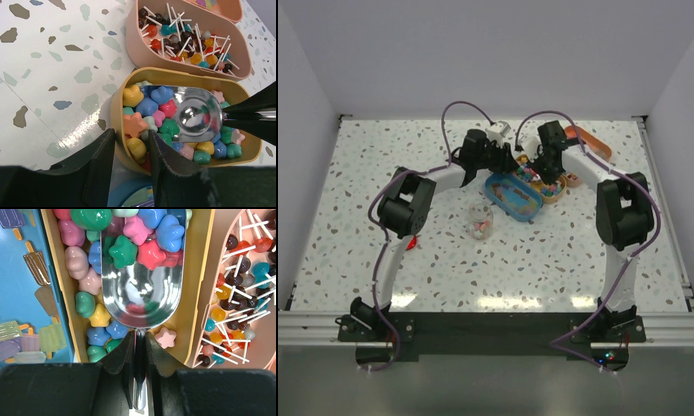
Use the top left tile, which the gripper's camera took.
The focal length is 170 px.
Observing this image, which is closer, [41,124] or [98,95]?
[41,124]

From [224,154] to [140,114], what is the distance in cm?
12.5

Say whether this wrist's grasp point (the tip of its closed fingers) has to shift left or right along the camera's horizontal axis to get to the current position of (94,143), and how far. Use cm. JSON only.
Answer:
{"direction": "left", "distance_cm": 2.1}

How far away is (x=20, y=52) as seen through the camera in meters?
0.16

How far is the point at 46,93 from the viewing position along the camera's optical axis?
0.16 metres

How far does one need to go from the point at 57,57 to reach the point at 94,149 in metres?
0.12

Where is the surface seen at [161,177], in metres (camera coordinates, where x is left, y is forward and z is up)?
(-0.009, 0.069, -0.030)

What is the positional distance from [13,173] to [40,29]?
0.18 meters

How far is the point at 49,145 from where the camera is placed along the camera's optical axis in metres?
0.15

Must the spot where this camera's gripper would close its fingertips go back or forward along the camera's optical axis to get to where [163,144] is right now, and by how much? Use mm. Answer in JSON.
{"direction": "back", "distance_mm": 44}

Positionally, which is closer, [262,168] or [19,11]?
[262,168]

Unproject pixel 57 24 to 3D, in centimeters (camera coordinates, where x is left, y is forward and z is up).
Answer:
(9.1, 18.2, 8.8)

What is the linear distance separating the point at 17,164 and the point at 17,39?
0.12 m

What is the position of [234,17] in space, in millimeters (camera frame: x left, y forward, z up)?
(-164, 293, 154)

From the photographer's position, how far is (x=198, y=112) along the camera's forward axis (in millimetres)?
186

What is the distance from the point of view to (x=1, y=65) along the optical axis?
149 millimetres

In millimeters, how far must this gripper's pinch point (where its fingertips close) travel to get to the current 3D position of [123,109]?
25

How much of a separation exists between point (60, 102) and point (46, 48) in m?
0.06

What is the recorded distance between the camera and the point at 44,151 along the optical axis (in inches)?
5.71

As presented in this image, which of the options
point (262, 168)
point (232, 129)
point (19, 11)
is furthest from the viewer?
point (232, 129)

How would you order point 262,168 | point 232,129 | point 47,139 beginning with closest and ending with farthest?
point 262,168, point 47,139, point 232,129

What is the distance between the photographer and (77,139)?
159mm

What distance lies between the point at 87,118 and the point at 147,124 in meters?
0.06

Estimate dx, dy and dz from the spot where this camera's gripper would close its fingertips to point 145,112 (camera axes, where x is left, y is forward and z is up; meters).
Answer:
(-0.013, 0.014, 0.017)

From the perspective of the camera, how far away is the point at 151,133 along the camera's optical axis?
128mm

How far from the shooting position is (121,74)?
19.9cm

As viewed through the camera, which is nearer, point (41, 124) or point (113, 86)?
point (41, 124)
